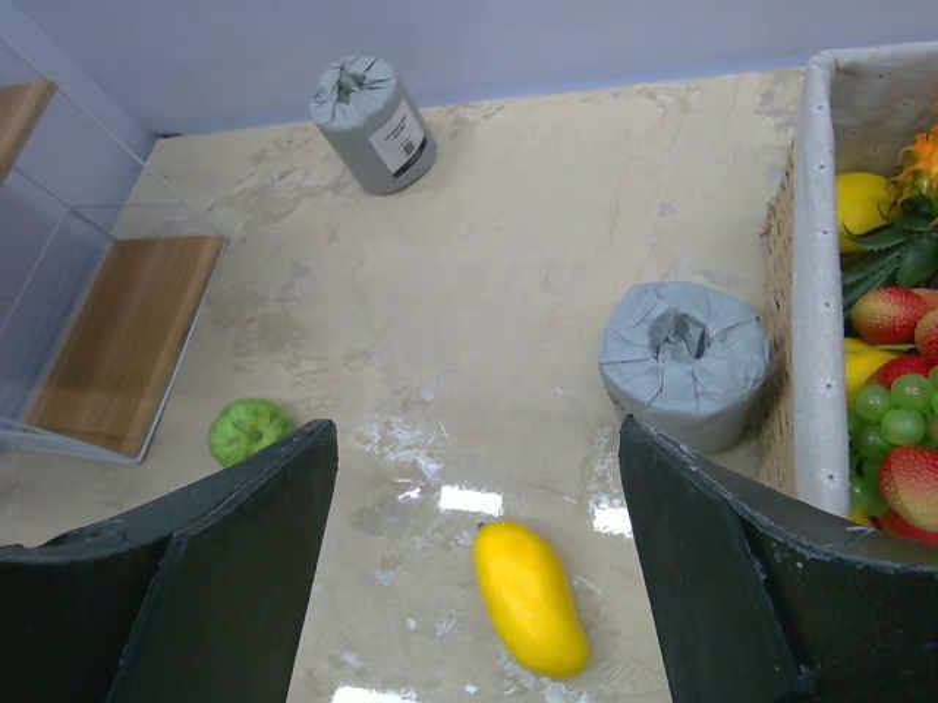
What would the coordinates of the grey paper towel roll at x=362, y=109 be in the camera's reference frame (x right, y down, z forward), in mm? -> (-122, -260, 592)
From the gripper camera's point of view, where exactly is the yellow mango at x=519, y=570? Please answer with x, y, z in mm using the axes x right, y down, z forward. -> (28, 153, 419)
